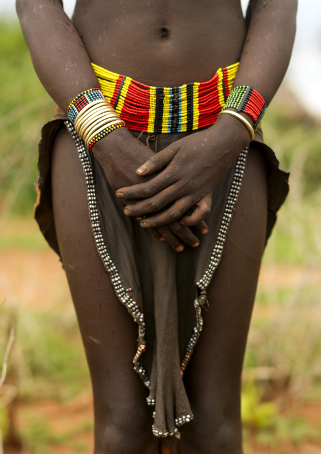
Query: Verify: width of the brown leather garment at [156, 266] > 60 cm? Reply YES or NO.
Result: NO.
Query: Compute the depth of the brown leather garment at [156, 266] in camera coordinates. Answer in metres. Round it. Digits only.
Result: 1.18
